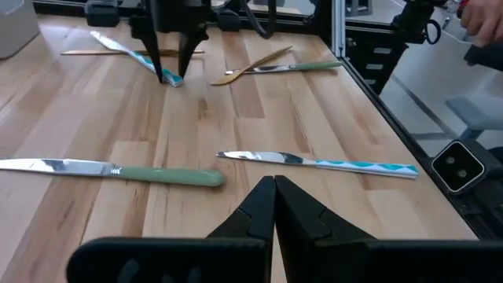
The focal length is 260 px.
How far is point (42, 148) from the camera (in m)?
0.256
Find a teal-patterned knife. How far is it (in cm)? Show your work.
Location: (388, 169)
Endpoints: (219, 153), (417, 172)
Size in pixels = √((417 - 219)² + (172 - 153)²) = 199 px
Physical size ≈ 22.8 cm
Distance from the camera = focal length · physical size / size in pixels = 260 · 22.8 / 199 = 29.8 cm
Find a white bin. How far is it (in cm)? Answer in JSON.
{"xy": [20, 30], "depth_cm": 37.5}
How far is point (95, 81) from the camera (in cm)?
34.9
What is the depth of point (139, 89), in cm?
35.1
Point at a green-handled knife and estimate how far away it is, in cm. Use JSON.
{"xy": [208, 178], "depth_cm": 24.4}
